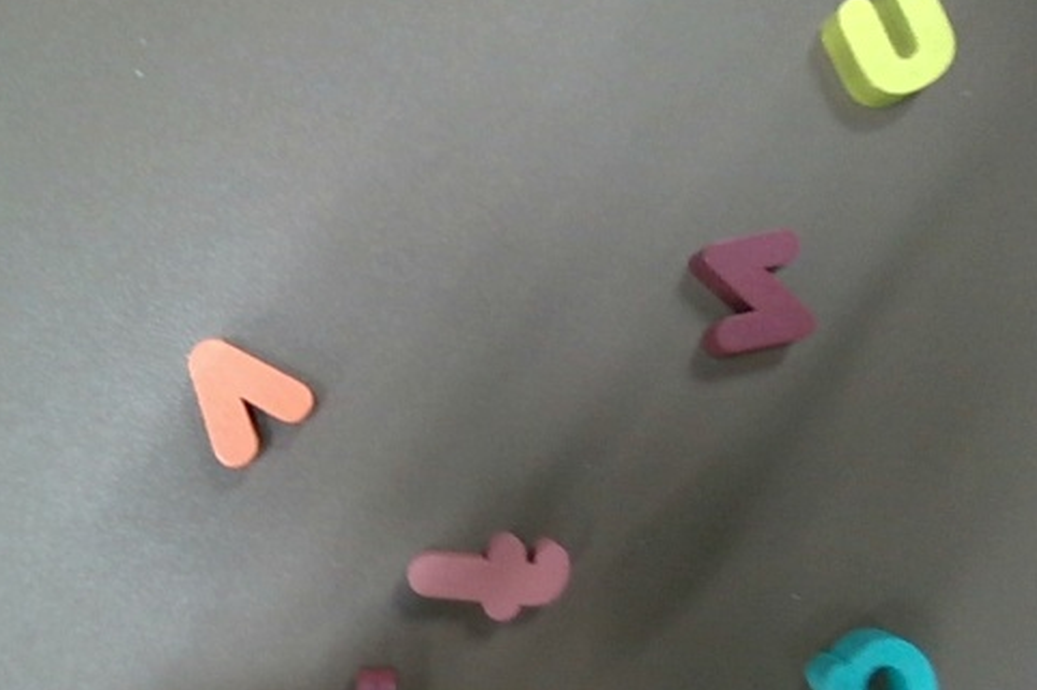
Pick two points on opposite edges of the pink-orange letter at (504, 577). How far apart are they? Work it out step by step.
True size ≈ 3.1 cm
Edge pixels: (425, 597), (569, 561)
Size in pixels = √((569 - 425)² + (597 - 561)²) = 148 px
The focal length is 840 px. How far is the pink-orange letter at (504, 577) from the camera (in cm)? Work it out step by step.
Depth = focal length × true size / size in pixels = 840 × 3.1 / 148 = 17.6 cm
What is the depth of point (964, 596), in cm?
19.3
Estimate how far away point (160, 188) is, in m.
0.17
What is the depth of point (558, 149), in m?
0.18
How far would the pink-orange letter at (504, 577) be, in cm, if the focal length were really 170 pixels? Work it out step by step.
Depth = focal length × true size / size in pixels = 170 × 3.1 / 148 = 3.6 cm
